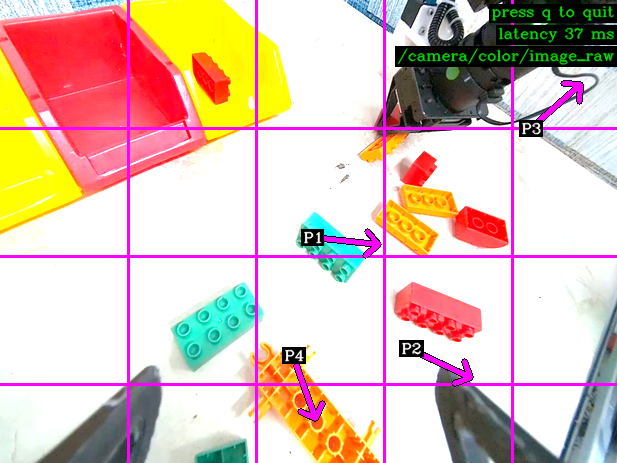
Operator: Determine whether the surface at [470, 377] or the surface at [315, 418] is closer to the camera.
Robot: The surface at [315, 418]
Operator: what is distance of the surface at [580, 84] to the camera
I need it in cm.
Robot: 46.4 cm
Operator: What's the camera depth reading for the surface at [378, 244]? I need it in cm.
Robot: 30.9 cm
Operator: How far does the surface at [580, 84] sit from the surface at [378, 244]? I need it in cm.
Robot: 46.1 cm
